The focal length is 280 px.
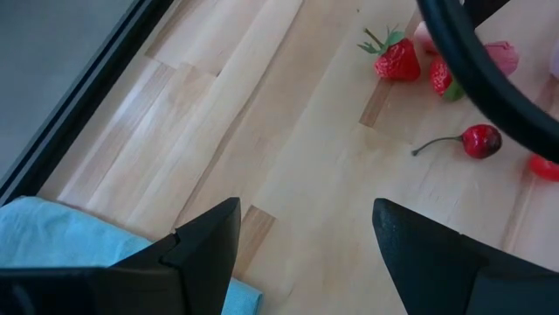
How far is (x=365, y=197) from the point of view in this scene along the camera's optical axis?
0.206 metres

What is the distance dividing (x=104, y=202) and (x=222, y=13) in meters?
0.209

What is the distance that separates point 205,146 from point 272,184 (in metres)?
0.068

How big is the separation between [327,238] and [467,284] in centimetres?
14.7

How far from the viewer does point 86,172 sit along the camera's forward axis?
0.256 meters

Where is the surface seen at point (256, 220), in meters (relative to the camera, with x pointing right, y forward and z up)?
(-0.020, 0.216, -0.046)

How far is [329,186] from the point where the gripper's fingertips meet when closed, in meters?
0.107

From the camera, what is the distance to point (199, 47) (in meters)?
0.273

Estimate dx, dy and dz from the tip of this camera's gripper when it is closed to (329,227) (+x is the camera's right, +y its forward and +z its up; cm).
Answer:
(2.4, 9.5, -3.0)

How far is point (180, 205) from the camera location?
0.231 metres

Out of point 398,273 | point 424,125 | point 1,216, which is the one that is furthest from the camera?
point 1,216

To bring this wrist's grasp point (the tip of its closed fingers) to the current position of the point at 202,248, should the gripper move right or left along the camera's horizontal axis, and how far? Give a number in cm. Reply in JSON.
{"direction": "left", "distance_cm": 3.0}

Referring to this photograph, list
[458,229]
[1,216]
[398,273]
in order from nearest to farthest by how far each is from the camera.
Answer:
[398,273] → [458,229] → [1,216]

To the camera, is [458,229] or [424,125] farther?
[424,125]

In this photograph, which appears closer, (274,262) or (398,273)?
(398,273)

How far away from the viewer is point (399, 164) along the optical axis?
20.8cm

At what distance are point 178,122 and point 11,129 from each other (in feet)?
4.265

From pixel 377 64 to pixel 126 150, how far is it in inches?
8.96

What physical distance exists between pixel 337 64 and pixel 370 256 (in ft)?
0.512

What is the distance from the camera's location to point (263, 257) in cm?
20.7

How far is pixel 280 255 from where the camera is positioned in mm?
205

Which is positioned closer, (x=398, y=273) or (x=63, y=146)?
(x=398, y=273)

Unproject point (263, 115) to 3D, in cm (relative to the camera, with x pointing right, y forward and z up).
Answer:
(-1.6, 24.0, 3.8)

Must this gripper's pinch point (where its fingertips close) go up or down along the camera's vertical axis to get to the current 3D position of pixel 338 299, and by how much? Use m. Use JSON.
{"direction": "down", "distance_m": 0.076}

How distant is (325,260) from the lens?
0.653 ft

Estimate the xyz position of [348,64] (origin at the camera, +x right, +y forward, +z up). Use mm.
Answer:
(56, 239, 81)

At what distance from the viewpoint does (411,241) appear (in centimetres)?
8.0
